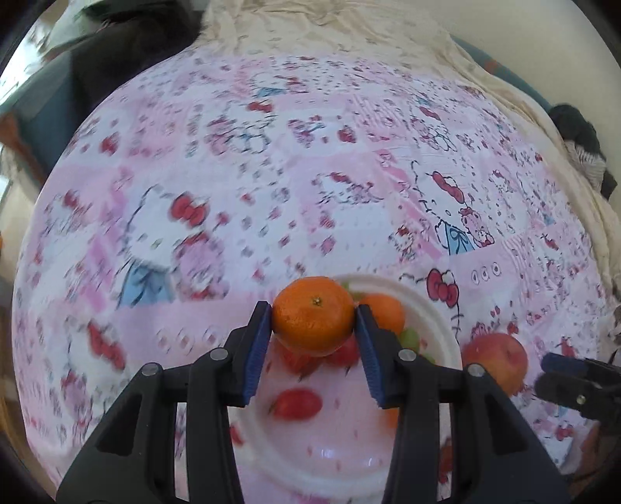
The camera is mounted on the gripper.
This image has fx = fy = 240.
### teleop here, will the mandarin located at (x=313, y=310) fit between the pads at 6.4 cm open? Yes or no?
yes

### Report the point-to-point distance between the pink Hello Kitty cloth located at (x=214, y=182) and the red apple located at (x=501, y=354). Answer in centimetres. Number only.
32.5

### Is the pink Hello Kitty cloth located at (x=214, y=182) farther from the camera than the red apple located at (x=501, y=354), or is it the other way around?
pink Hello Kitty cloth

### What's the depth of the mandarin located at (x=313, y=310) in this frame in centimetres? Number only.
10.4

